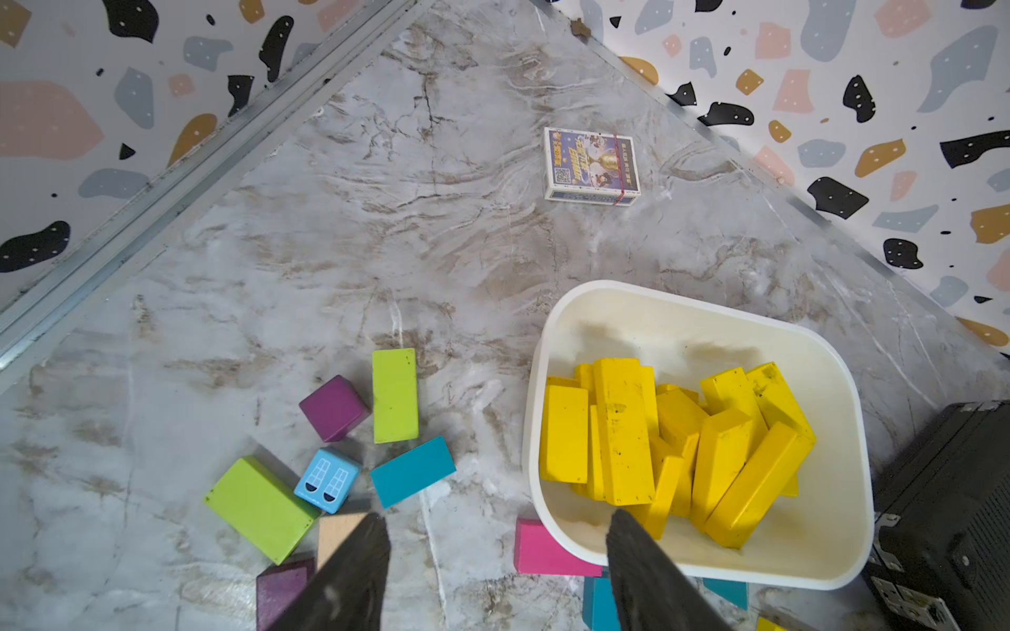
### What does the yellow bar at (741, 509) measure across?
3.0 cm

